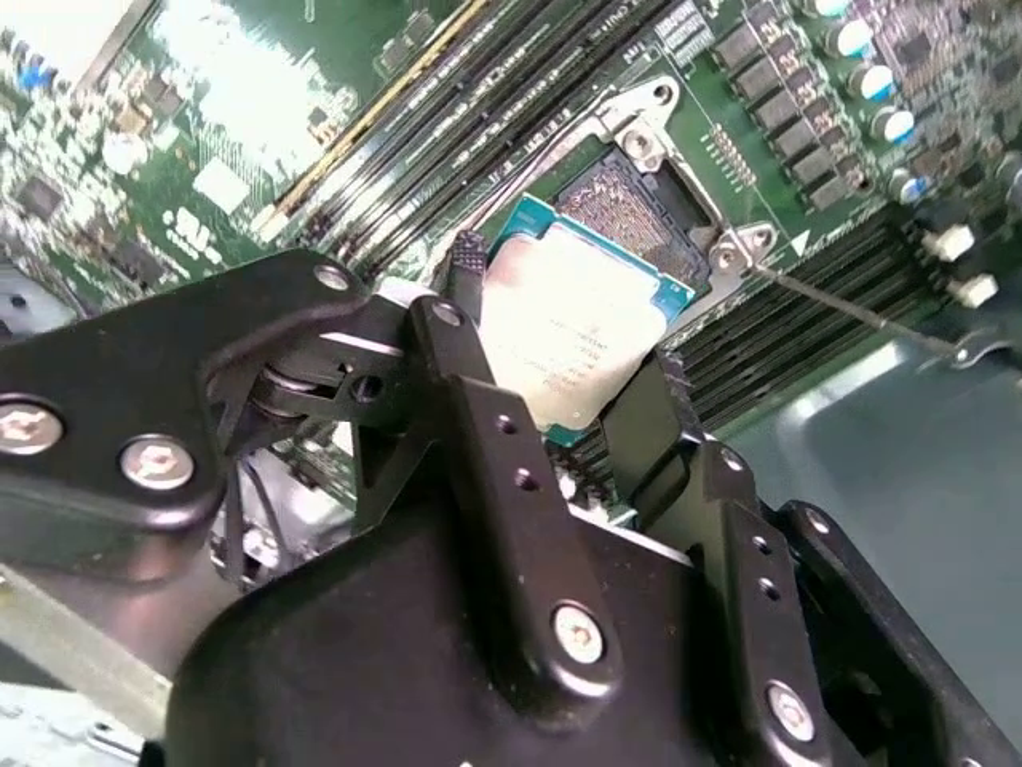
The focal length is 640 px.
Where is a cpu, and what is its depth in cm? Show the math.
Pixel: (578, 339)
Endpoints: (483, 281), (633, 371)
Span in pixels = √((633 - 483)² + (371 - 281)²) = 175 px
Actual span ≈ 4.1 cm
Distance = focal length · actual span / span in pixels = 640 · 4.1 / 175 = 15.0 cm
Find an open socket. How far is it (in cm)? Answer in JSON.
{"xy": [631, 202], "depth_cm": 18.9}
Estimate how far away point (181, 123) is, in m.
0.182
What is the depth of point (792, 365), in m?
0.223
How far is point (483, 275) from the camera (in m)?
0.134
